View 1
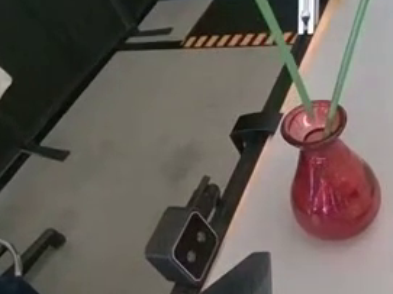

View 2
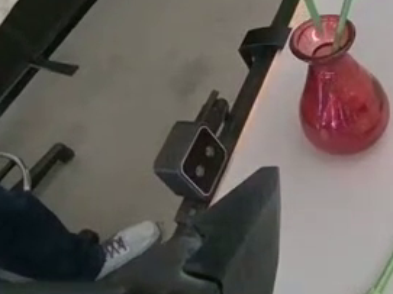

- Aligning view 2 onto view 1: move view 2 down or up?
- down
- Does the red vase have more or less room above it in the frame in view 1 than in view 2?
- more
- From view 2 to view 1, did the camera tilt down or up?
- up
